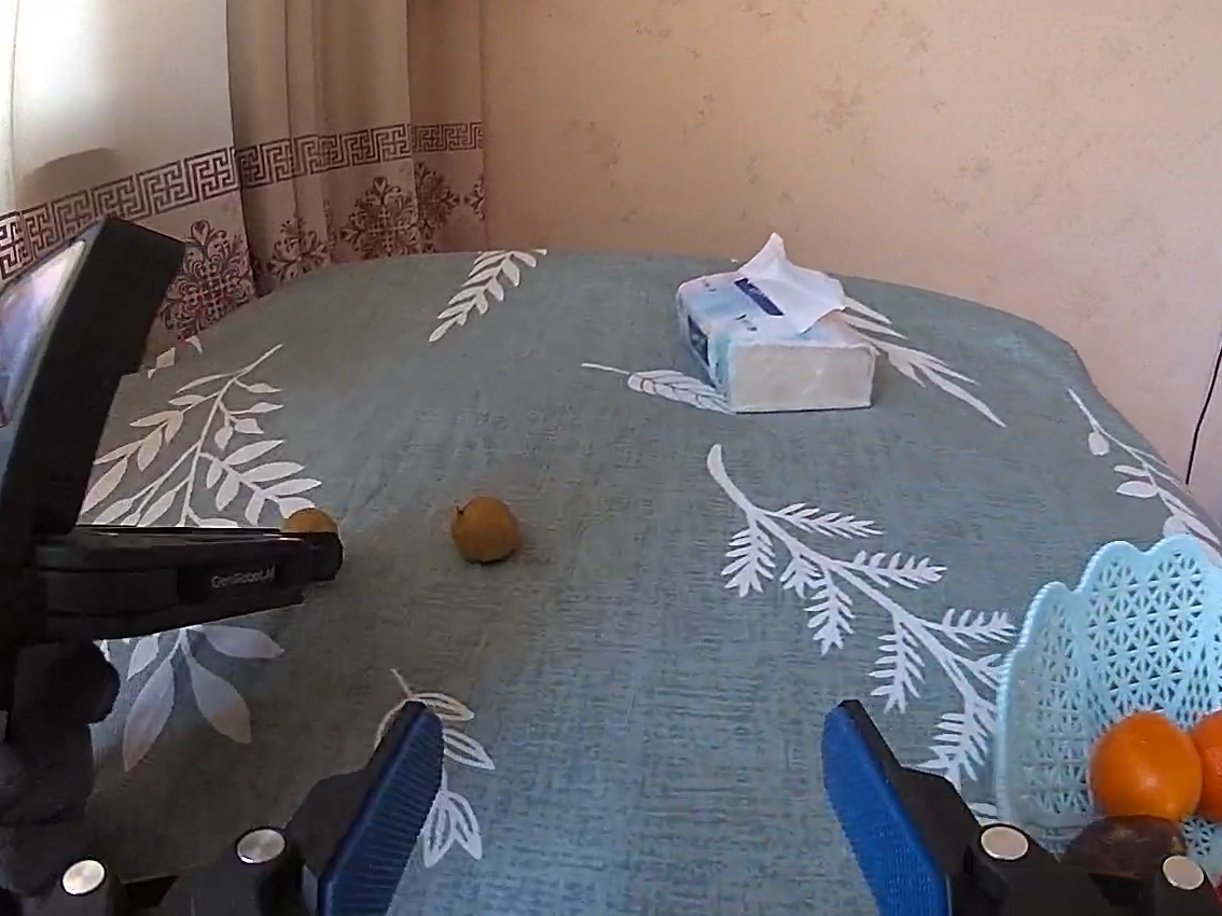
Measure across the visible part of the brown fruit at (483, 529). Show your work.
Actual span: about 2.6 cm
Edge pixels: (467, 503), (502, 558)
Span in the image = sqrt((502 - 467)^2 + (558 - 503)^2) = 65 px
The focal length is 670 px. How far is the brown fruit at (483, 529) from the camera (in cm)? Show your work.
Distance from the camera = focal length * actual span / span in the image = 670 * 2.6 / 65 = 26.8 cm
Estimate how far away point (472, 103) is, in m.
0.946
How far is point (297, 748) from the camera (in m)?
0.191
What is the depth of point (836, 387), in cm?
36.6
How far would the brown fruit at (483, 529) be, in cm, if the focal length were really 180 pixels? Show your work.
Distance from the camera = focal length * actual span / span in the image = 180 * 2.6 / 65 = 7.2 cm
